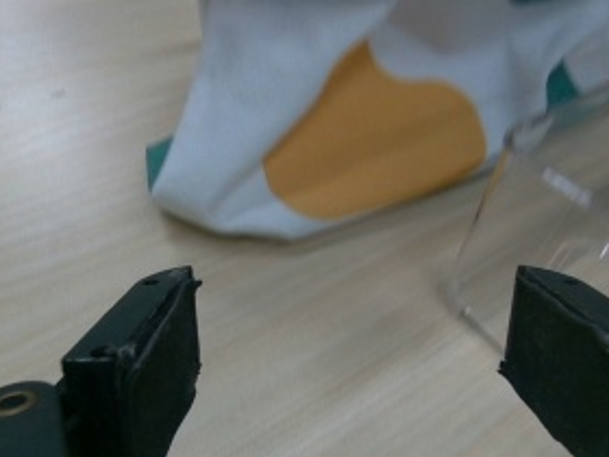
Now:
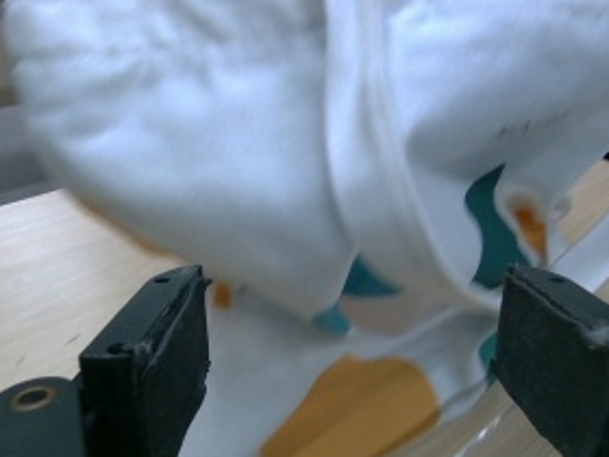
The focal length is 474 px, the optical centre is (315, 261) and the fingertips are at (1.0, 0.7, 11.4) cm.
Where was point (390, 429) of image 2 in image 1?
[421, 175]
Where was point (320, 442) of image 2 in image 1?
[341, 177]
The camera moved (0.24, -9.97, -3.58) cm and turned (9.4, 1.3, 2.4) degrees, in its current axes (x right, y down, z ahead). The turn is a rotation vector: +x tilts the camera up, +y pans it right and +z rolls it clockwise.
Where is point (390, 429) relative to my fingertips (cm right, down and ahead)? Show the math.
In image 1: (421, 175)
Lens distortion: small
Corrected for the turn = (421, 175) rotated by (-9.4, -1.3, -2.4) degrees = (406, 250)
Parallax in y = 250 − 429 = -179 px
Pixels from centre = 250 − 261 = -11 px
Depth = (focal length × move down − pixels from centre × move ahead) ÷ parallax = (474 × (-9.97) − (-11) × (-3.58)) ÷ (-179) = (-4725.78 − 39.38) ÷ (-179) = -4765.16 ÷ (-179) = 26.6 cm
Right of the camera = (x − centre x) × depth ÷ focal length = (390 − 315) × 26.6 ÷ 474 = 4.2 cm
Down from the camera = (y − centre y) × depth ÷ focal length = (429 − 261) × 26.6 ÷ 474 = 9.4 cm
Offset = (right, down, depth) − fingertips = (4.2, 9.4, 26.6) − (1.0, 0.7, 11.4) = (3.2, 8.7, 15.2) cm
Between the fingers? no
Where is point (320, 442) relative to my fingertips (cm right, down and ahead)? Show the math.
In image 1: (341, 177)
Lens distortion: small
Corrected for the turn = (341, 177) rotated by (-9.4, -1.3, -2.4) degrees = (328, 255)
Parallax in y = 255 − 442 = -187 px
Pixels from centre = 255 − 261 = -6 px
Depth = (focal length × move down − pixels from centre × move ahead) ÷ parallax = (474 × (-9.97) − (-6) × (-3.58)) ÷ (-187) = (-4725.78 − 21.48) ÷ (-187) = -4747.26 ÷ (-187) = 25.4 cm
Right of the camera = (x − centre x) × depth ÷ focal length = (320 − 315) × 25.4 ÷ 474 = 0.3 cm
Down from the camera = (y − centre y) × depth ÷ focal length = (442 − 261) × 25.4 ÷ 474 = 9.7 cm
Offset = (right, down, depth) − fingertips = (0.3, 9.7, 25.4) − (1.0, 0.7, 11.4) = (-0.7, 9.0, 14.0) cm
Between the fingers? no
